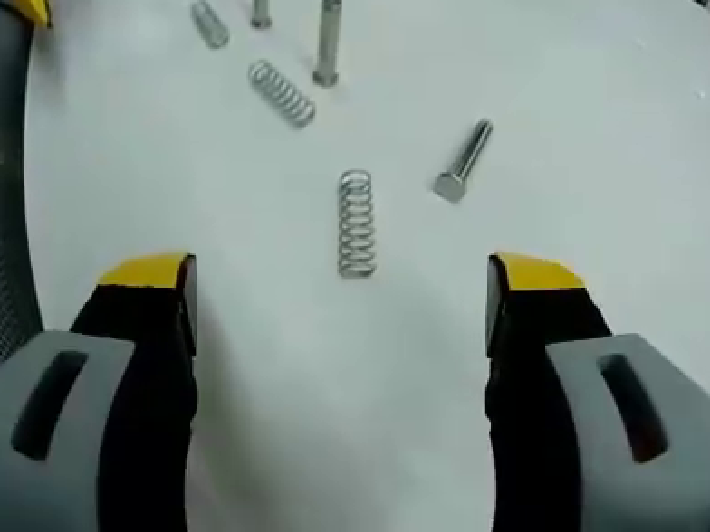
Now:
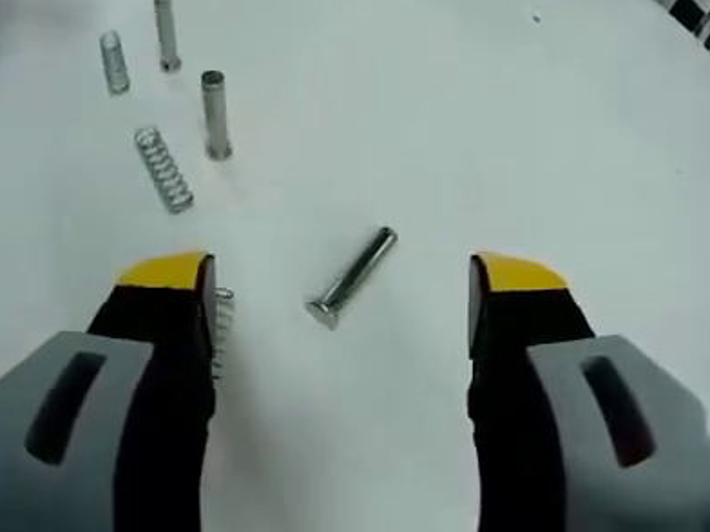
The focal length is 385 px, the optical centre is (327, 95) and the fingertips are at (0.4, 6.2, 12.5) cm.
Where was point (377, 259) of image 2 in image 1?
[481, 145]
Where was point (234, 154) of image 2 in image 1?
[338, 82]
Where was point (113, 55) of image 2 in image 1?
[207, 17]
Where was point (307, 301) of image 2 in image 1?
[437, 176]
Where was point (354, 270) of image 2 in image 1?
[465, 154]
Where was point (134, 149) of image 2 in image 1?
[248, 84]
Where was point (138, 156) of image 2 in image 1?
[252, 90]
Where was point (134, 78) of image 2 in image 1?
[233, 32]
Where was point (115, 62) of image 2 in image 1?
[210, 22]
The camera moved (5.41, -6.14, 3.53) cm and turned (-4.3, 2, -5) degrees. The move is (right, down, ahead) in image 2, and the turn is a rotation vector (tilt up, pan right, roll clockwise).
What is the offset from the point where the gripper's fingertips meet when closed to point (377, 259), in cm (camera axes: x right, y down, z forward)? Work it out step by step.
Match in image 1: (481, 145)
Lens distortion: small
With the camera's turn undone = (481, 145) rotated by (4.3, -2, 5) degrees = (461, 128)
Shift in y = 128 - 259 = -131 px
Pixels from centre = 128 - 95 = 33 px
Depth = (focal length * move down - pixels from centre * move ahead) / shift = (385 * (-6.14) - 33 * 3.53) / (-131) = (-2363.9 - 116.49) / (-131) = -2480.39 / (-131) = 18.9 cm
Right of the camera: about 2.7 cm
Down from the camera: about 8.7 cm
Offset = (right, down, depth) - fingertips = (2.7, 8.7, 18.9) - (0.4, 6.2, 12.5) = (2.3, 2.5, 6.4) cm
Would the fingertips close on that exact spot? no
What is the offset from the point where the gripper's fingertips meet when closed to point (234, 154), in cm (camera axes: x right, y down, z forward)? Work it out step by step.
Match in image 1: (338, 82)
Lens distortion: small
With the camera's turn undone = (338, 82) rotated by (4.3, -2, 5) degrees = (327, 53)
Shift in y = 53 - 154 = -101 px
Pixels from centre = 53 - 95 = -42 px
Depth = (focal length * move down - pixels from centre * move ahead) / shift = (385 * (-6.14) - (-42) * 3.53) / (-101) = (-2363.9 - (-148.26)) / (-101) = -2215.64 / (-101) = 21.9 cm
Right of the camera: about -5.4 cm
Down from the camera: about 3.5 cm
Offset = (right, down, depth) - fingertips = (-5.4, 3.5, 21.9) - (0.4, 6.2, 12.5) = (-5.8, -2.7, 9.4) cm
Would the fingertips close on that exact spot? no
